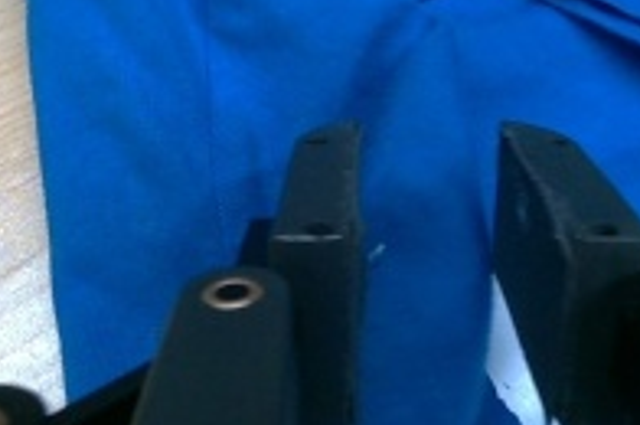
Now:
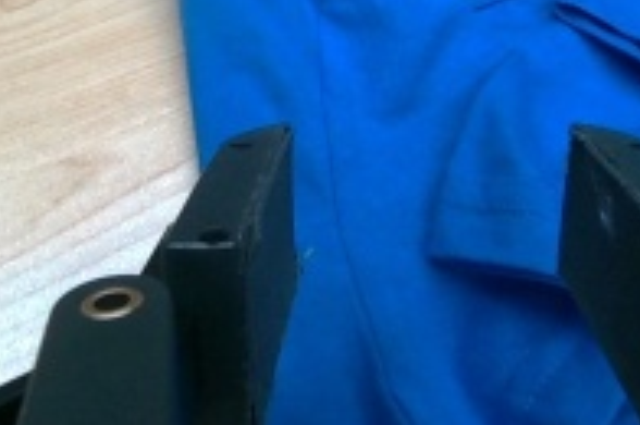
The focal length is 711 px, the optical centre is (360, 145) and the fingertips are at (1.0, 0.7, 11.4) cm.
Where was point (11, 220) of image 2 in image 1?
out of view
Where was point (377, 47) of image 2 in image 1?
[286, 59]
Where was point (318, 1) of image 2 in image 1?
[201, 4]
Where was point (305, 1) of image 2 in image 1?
[183, 5]
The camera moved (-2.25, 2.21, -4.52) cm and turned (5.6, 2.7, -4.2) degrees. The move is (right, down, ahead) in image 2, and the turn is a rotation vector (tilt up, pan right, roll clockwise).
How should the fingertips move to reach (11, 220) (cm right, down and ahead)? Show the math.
In image 1: out of view, so can't triangulate
Estimated depth: about 14.9 cm
Right of the camera = (x - centre x) * depth / focal length = (11 - 360) * 14.9 / 711 = -7.3 cm
Down from the camera = (y - centre y) * depth / focal length = (220 - 145) * 14.9 / 711 = 1.6 cm
From the fingertips = (right, down, depth) - fingertips = (-7.3, 1.6, 14.9) - (1.0, 0.7, 11.4) = (-8.3, 0.9, 3.5) cm
Between the fingers? no
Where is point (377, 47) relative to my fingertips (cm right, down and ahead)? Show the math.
In image 1: (286, 59)
Lens distortion: small
Corrected for the turn = (286, 59) rotated by (-5.6, -2.7, 4.2) degrees = (257, 122)
Parallax in x = 257 - 377 = -120 px
Pixels from centre = 257 - 360 = -103 px
Depth = (focal length * move right - pixels from centre * move ahead) / parallax = (711 * (-2.25) - (-103) * (-4.52)) / (-120) = (-1599.75 - 465.56) / (-120) = -2065.31 / (-120) = 17.2 cm
Right of the camera = (x - centre x) * depth / focal length = (377 - 360) * 17.2 / 711 = 0.4 cm
Down from the camera = (y - centre y) * depth / focal length = (47 - 145) * 17.2 / 711 = -2.4 cm
From the fingertips = (right, down, depth) - fingertips = (0.4, -2.4, 17.2) - (1.0, 0.7, 11.4) = (-0.6, -3.1, 5.8) cm
Between the fingers? no
